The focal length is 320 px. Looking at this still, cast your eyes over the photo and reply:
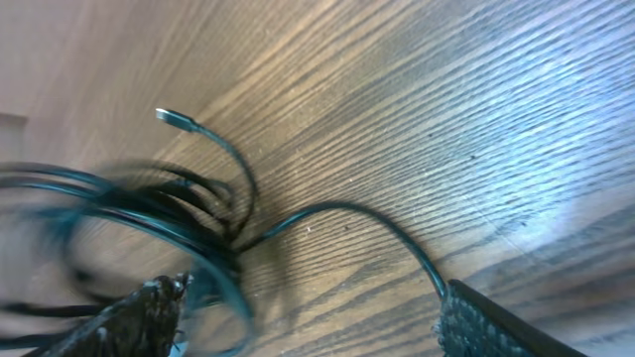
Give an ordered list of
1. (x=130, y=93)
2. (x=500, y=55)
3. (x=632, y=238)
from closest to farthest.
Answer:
(x=632, y=238), (x=500, y=55), (x=130, y=93)

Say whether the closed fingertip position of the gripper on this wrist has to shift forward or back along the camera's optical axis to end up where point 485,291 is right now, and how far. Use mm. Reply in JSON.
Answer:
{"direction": "forward", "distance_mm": 44}

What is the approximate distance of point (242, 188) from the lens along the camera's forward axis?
244mm

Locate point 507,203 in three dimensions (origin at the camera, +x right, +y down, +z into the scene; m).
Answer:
(0.082, 0.011, 0.136)

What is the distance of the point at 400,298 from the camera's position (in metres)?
0.16

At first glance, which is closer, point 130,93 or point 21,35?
point 130,93

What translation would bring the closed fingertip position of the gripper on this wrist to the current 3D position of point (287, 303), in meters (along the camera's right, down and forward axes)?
(-0.018, 0.048, 0.115)

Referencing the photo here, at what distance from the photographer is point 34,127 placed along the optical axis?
710 mm

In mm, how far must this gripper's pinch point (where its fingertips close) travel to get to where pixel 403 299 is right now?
85

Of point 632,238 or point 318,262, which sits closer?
point 632,238

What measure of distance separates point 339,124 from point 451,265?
0.10 metres

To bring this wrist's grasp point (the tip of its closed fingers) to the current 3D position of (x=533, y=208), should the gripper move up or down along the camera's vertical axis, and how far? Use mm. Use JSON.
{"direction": "up", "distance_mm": 22}

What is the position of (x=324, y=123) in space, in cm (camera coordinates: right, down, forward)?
(0.6, -3.3, 19.9)

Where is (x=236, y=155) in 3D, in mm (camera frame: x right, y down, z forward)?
(-61, -17, 250)

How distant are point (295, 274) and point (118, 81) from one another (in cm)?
36.7

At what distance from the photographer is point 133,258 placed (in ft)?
1.16

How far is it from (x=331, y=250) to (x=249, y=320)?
0.303ft

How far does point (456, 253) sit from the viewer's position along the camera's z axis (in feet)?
0.48

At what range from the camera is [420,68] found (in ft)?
0.53

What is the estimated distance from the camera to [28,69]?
24.71 inches

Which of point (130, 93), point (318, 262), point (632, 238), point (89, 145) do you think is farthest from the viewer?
point (89, 145)

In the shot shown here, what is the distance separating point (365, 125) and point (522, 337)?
13.3 cm

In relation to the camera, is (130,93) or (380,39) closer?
(380,39)

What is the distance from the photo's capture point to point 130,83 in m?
0.39

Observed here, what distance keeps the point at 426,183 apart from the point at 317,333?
0.365 ft

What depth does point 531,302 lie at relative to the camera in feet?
0.42

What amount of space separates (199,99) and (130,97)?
15.5 centimetres
